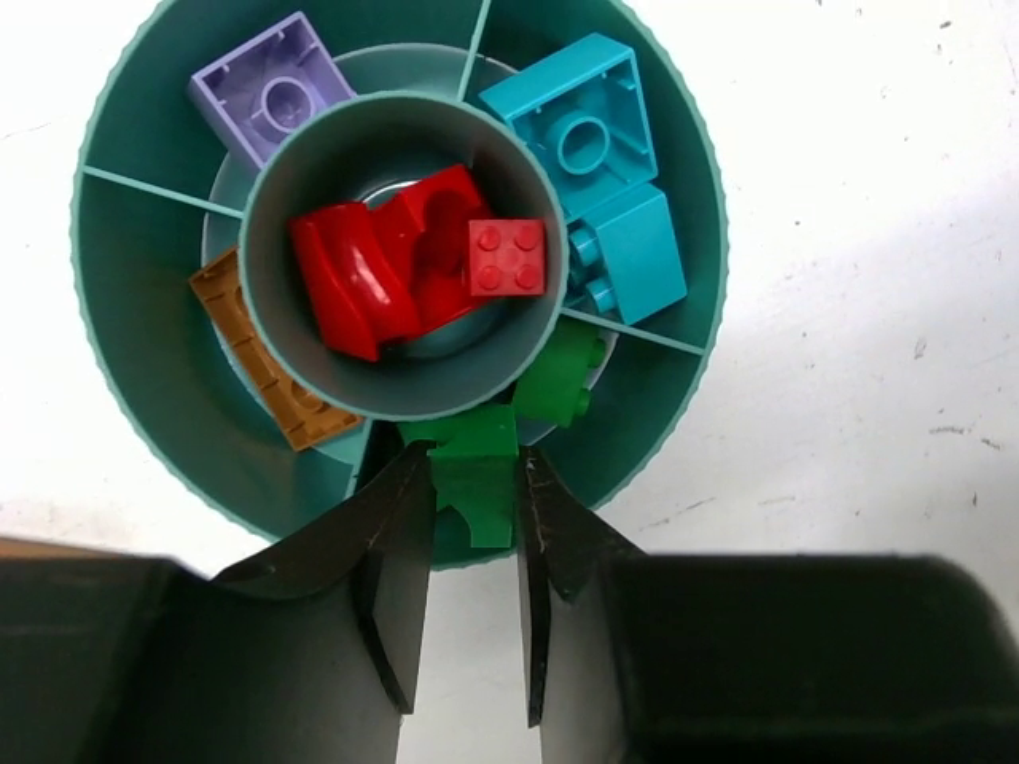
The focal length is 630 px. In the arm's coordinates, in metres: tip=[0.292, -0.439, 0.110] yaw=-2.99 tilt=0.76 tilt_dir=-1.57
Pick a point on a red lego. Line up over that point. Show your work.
Red lego: pixel (507, 247)
Going straight down, the gripper lands at: (475, 458)
Error right in the picture ≈ 0.005 m
Error up in the picture ≈ 0.048 m
Picture right, in the arm's axes = (cos(yaw), sin(yaw)) = (cos(-2.99), sin(-2.99)) = (-0.989, -0.151)
Picture up, in the arm's axes = (-sin(yaw), cos(yaw)) = (0.151, -0.989)
Move = error right × picture right + error up × picture up = 0.005 × (-0.989, -0.151) + 0.048 × (0.151, -0.989) = (0.002, -0.048) m
New position = tip + move = (0.292, -0.439) + (0.002, -0.048) = (0.294, -0.487) m
Length of the move = √(0.002² + (-0.048)²) = 0.048 m
Lined up to begin with (within 0.02 m)? 0.048 ≥ 0.02, so no
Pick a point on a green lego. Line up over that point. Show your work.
Green lego: pixel (550, 393)
Going straight down, the gripper lands at: (475, 458)
Error right in the picture ≈ 0.025 m
Error up in the picture ≈ 0.009 m
Picture right, in the arm's axes = (cos(yaw), sin(yaw)) = (cos(-2.99), sin(-2.99)) = (-0.989, -0.151)
Picture up, in the arm's axes = (-sin(yaw), cos(yaw)) = (0.151, -0.989)
Move = error right × picture right + error up × picture up = 0.025 × (-0.989, -0.151) + 0.009 × (0.151, -0.989) = (-0.023, -0.013) m
New position = tip + move = (0.292, -0.439) + (-0.023, -0.013) = (0.269, -0.452) m
Length of the move = √((-0.023)² + (-0.013)²) = 0.026 m
Lined up to begin with (within 0.02 m)? 0.026 ≥ 0.02, so no
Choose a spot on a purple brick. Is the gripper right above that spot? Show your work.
Purple brick: pixel (281, 78)
Going straight down, the gripper lands at: (475, 458)
Error right in the picture ≈ -0.044 m
Error up in the picture ≈ 0.090 m
Picture right, in the arm's axes = (cos(yaw), sin(yaw)) = (cos(-2.99), sin(-2.99)) = (-0.989, -0.151)
Picture up, in the arm's axes = (-sin(yaw), cos(yaw)) = (0.151, -0.989)
Move = error right × picture right + error up × picture up = -0.044 × (-0.989, -0.151) + 0.090 × (0.151, -0.989) = (0.057, -0.082) m
New position = tip + move = (0.292, -0.439) + (0.057, -0.082) = (0.349, -0.521) m
Length of the move = √(0.057² + (-0.082)²) = 0.100 m
Lined up (within 0.02 m)? 0.100 ≥ 0.02, so no
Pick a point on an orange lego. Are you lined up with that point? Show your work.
Orange lego: pixel (303, 414)
Going straight down, the gripper lands at: (475, 458)
Error right in the picture ≈ -0.049 m
Error up in the picture ≈ 0.002 m
Picture right, in the arm's axes = (cos(yaw), sin(yaw)) = (cos(-2.99), sin(-2.99)) = (-0.989, -0.151)
Picture up, in the arm's axes = (-sin(yaw), cos(yaw)) = (0.151, -0.989)
Move = error right × picture right + error up × picture up = -0.049 × (-0.989, -0.151) + 0.002 × (0.151, -0.989) = (0.049, 0.005) m
New position = tip + move = (0.292, -0.439) + (0.049, 0.005) = (0.341, -0.434) m
Length of the move = √(0.049² + 0.005²) = 0.049 m
Lined up (within 0.02 m)? 0.049 ≥ 0.02, so no
